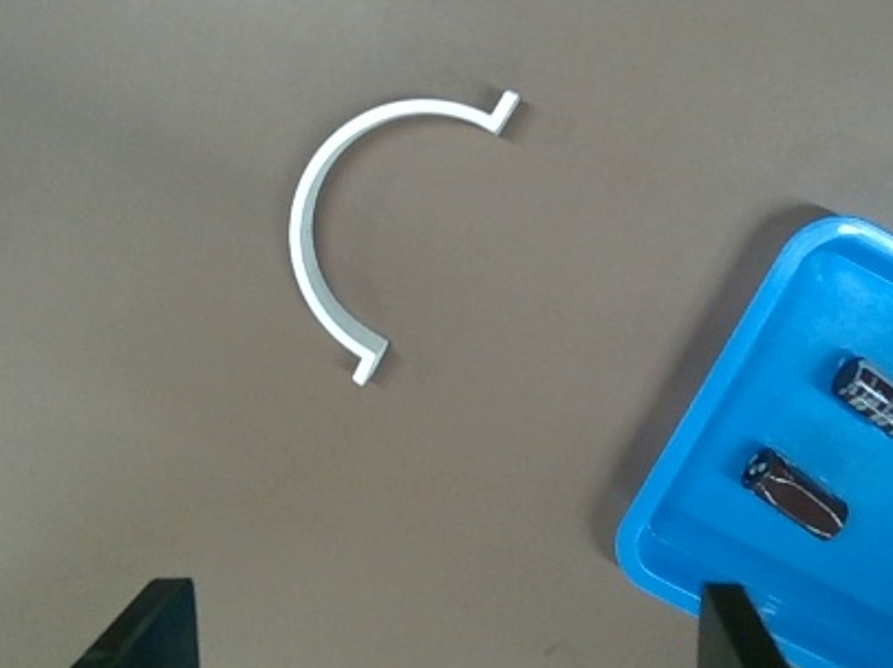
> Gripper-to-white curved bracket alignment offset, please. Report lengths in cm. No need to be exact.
left 7cm / up 0cm
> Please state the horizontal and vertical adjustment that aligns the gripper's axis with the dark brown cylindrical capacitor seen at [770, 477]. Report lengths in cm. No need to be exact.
right 17cm / down 7cm
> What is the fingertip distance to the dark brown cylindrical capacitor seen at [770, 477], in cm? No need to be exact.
40cm
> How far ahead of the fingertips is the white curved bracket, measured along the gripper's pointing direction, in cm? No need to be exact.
37cm
